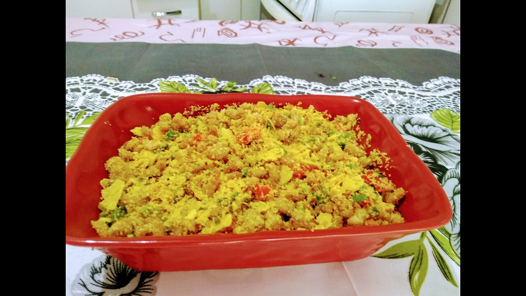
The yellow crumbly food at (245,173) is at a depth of 10.3 inches.
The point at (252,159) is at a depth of 10.7 inches.
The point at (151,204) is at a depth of 9.3 inches.
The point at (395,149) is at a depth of 10.9 inches.
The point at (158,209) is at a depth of 9.2 inches.
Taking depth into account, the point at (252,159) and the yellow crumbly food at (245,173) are 0.6 inches apart.
